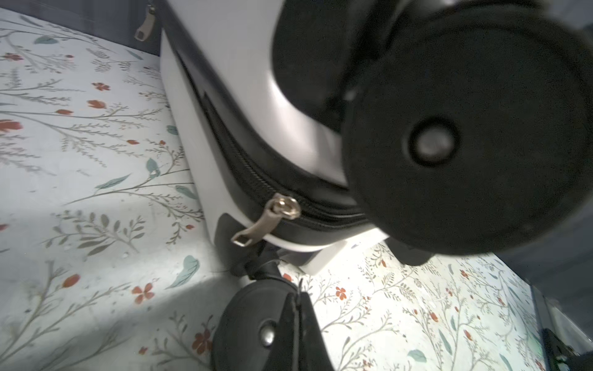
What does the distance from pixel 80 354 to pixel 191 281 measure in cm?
6.1

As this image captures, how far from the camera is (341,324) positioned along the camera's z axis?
0.635 feet

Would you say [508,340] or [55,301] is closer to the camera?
[55,301]

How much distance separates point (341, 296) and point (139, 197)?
0.210 meters

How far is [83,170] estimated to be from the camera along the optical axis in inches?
6.83

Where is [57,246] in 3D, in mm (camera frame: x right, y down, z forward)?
(-154, 36, 133)

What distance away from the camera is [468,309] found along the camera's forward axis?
313mm

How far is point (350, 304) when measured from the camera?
21.4 centimetres

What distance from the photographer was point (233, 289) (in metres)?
0.168

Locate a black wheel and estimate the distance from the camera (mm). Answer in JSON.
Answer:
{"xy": [257, 324], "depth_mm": 114}

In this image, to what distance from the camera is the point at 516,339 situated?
0.320 metres

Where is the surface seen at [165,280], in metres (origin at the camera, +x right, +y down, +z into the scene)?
(-0.095, 0.064, 0.149)

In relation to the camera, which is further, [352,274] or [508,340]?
[508,340]

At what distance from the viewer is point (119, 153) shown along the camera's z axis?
20.2 cm

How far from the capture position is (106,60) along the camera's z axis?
295 mm

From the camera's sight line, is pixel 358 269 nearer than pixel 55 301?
No

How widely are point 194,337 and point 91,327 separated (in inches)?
2.16

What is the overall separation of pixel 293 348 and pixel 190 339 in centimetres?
10.7
